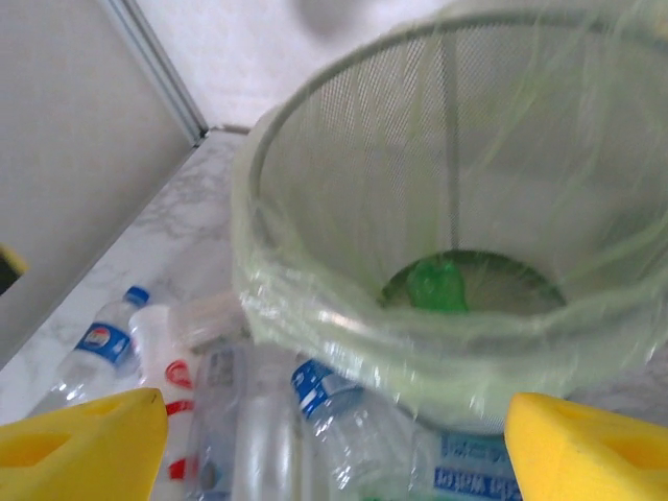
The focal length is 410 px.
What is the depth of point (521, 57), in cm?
30.1
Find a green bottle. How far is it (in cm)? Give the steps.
Position in the image: (437, 284)
Edge pixels: (406, 285), (463, 285)
Size in the image = 463 - 406 = 57 px
Real size: about 6.5 cm
Depth = focal length * real size / size in the image = 410 * 6.5 / 57 = 46.8 cm
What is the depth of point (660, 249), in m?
0.253
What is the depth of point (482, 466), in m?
0.326
